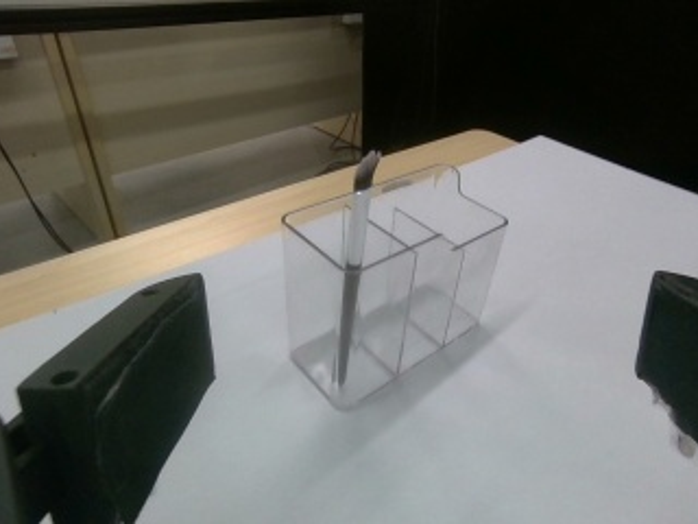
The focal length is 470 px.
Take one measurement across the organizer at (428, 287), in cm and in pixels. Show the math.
Physical span ≈ 13.4 cm
Edges: (289, 319), (499, 252)
Span in pixels = √((499 - 289)² + (319 - 252)²) = 220 px
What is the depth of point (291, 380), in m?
0.28
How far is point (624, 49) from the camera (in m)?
1.00
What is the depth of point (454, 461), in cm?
25.0
